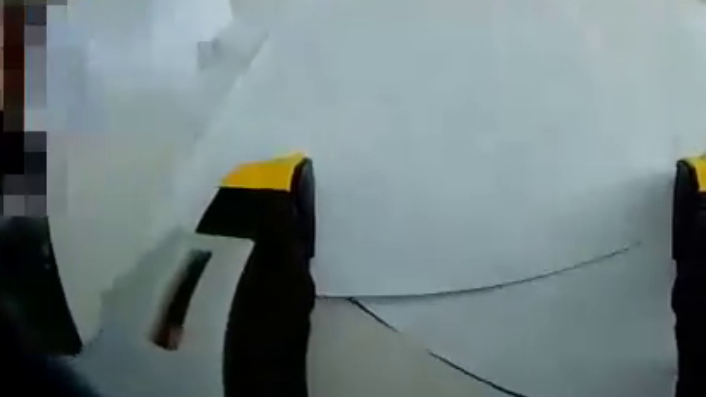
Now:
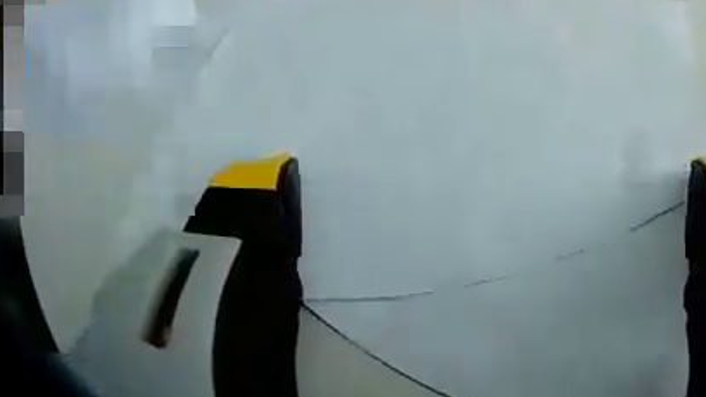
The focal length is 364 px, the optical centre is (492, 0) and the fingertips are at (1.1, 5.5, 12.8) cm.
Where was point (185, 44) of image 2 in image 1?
[214, 46]
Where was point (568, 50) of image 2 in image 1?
[601, 53]
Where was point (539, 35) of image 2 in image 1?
[572, 38]
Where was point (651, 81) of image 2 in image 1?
[680, 84]
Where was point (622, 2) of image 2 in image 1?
[653, 7]
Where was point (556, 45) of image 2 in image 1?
[589, 48]
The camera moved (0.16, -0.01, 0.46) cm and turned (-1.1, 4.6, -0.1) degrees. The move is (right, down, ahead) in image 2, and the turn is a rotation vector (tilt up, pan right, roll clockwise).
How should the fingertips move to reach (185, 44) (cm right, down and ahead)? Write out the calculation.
Match in image 1: (214, 46)
Lens distortion: too large to triangulate
Depth by eye ≈ 18.4 cm
Right of the camera ≈ -21.3 cm
Down from the camera ≈ 3.0 cm
Offset = (right, down, depth) - fingertips = (-21.3, 3.0, 18.4) - (1.1, 5.5, 12.8) = (-22.4, -2.5, 5.6) cm
Between the fingers? no
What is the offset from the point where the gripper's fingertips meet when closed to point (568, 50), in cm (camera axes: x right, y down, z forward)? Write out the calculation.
Match in image 1: (601, 53)
Lens distortion: small
With the camera's turn undone = (601, 53) rotated by (1.1, -4.6, 0.1) degrees = (570, 45)
Shift in y = 45 - 50 = -5 px, too small to triangulate
Depth by eye ≈ 19.1 cm
Right of the camera = (x - centre x) * depth / focal length = (568 - 492) * 19.1 / 364 = 4.0 cm
Down from the camera = (y - centre y) * depth / focal length = (50 - 0) * 19.1 / 364 = 2.6 cm
Offset = (right, down, depth) - fingertips = (4.0, 2.6, 19.1) - (1.1, 5.5, 12.8) = (2.9, -2.9, 6.3) cm
Between the fingers? no
